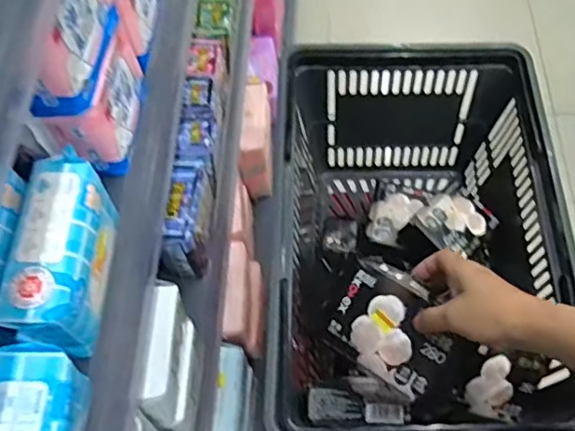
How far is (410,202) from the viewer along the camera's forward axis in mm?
774

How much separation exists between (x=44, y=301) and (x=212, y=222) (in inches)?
17.78

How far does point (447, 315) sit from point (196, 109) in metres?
0.45

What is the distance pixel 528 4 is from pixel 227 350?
1.28m

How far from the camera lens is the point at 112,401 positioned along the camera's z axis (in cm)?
44.9

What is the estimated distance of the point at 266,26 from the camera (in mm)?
1249

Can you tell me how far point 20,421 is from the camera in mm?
345

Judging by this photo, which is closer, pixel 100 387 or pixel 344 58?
pixel 100 387

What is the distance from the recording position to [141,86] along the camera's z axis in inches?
20.59

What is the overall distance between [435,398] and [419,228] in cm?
21.0

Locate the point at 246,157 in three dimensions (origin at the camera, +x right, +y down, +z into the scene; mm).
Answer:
(-76, -109, 1103)

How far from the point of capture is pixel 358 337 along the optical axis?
0.54m

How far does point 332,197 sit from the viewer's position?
2.976ft

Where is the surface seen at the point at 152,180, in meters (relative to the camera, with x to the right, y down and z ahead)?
(-0.118, -0.032, 0.528)

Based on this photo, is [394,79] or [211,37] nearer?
[394,79]

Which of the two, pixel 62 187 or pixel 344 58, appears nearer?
pixel 62 187

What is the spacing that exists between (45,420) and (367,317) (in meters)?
0.28

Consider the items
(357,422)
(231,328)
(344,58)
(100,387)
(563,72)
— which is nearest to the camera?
(100,387)

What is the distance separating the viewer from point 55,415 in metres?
0.35

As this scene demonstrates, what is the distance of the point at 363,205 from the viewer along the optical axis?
90.5 centimetres

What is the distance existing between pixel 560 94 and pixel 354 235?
3.224 feet

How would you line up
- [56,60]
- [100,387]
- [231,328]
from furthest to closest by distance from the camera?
[231,328] > [100,387] > [56,60]

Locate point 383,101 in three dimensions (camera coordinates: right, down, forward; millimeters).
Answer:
(132, -157, 789)
